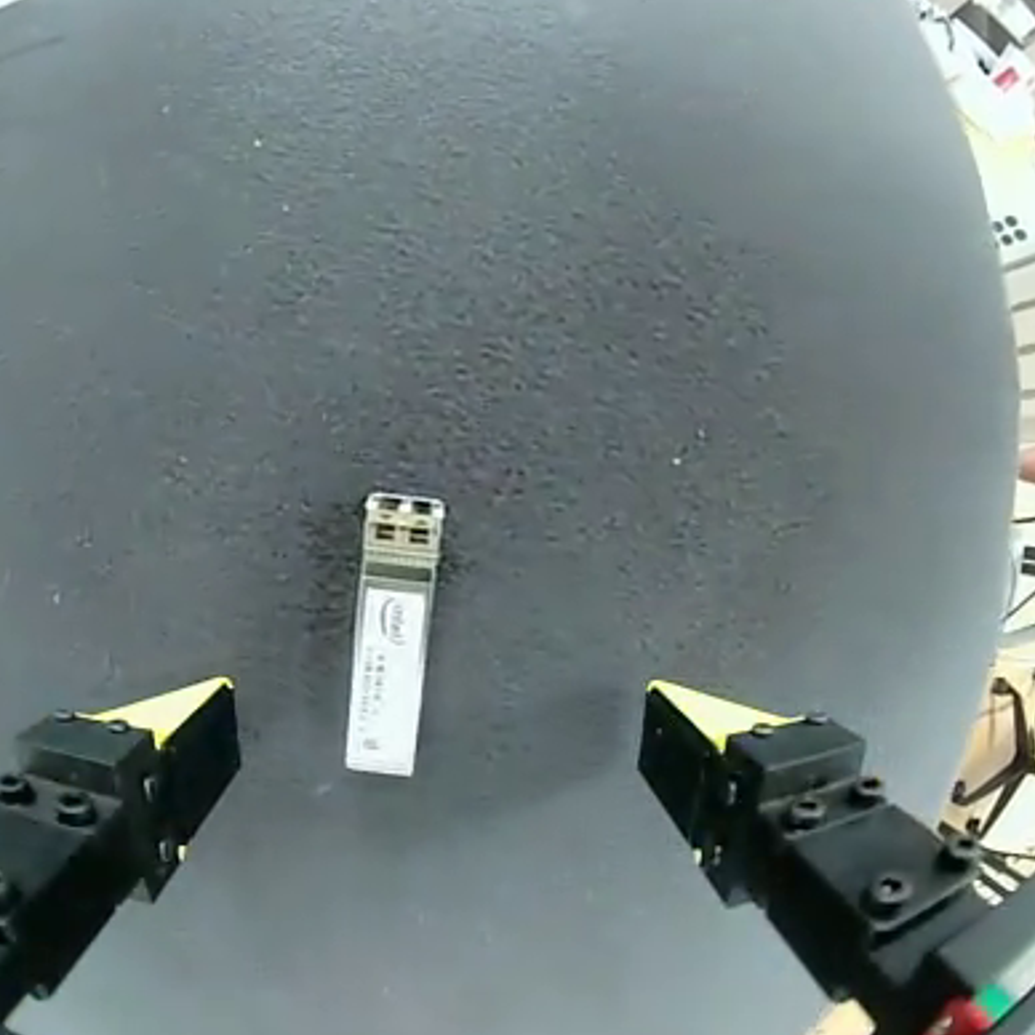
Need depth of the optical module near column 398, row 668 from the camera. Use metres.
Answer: 0.10 metres.
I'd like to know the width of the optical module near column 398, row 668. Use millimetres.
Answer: 13 millimetres.
